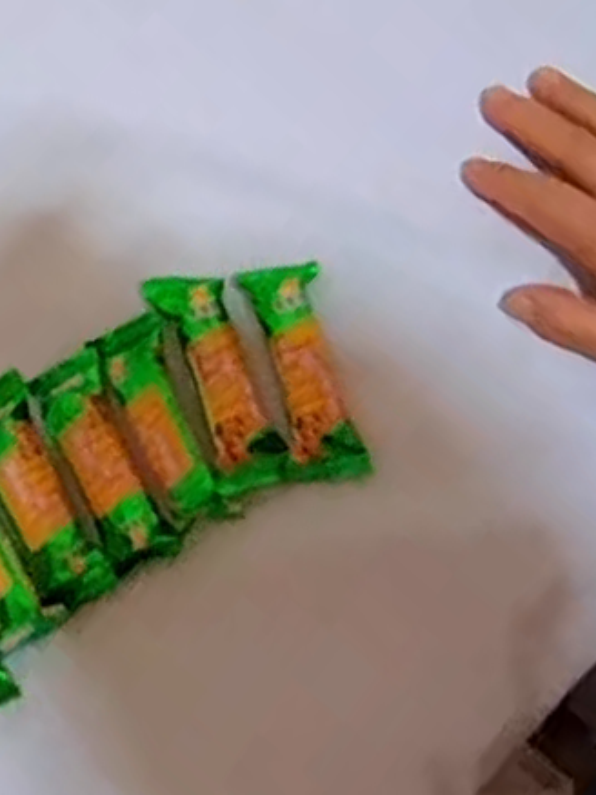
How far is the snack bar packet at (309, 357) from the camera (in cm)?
45.7
